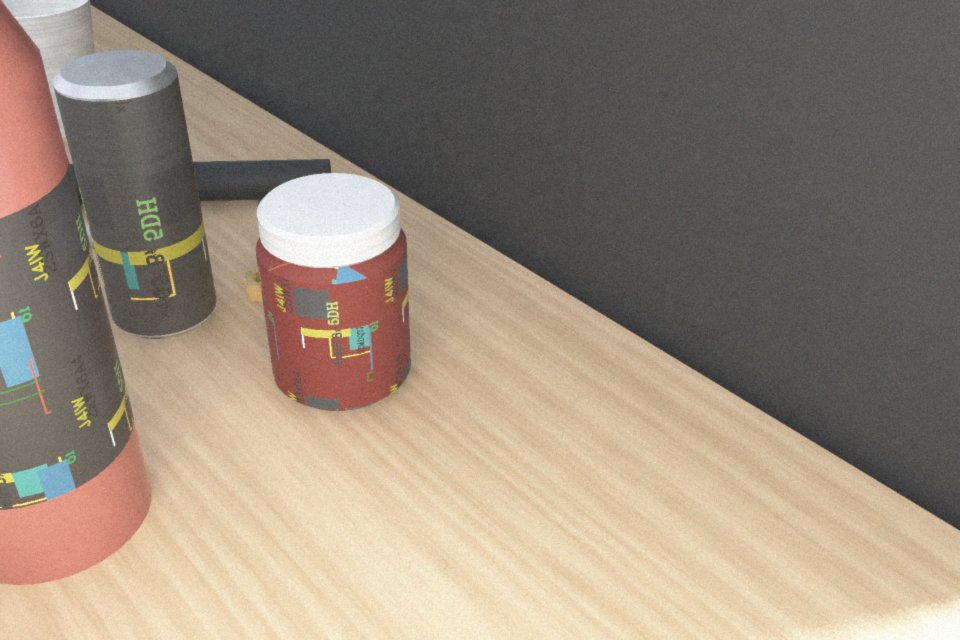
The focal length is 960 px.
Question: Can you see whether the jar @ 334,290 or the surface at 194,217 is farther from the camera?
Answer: The surface at 194,217 is further.

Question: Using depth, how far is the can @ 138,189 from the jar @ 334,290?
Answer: It's about 11.2 centimeters.

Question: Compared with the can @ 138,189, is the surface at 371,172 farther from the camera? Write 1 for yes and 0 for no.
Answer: 1

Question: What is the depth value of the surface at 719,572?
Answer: Depth: 36.9 centimeters.

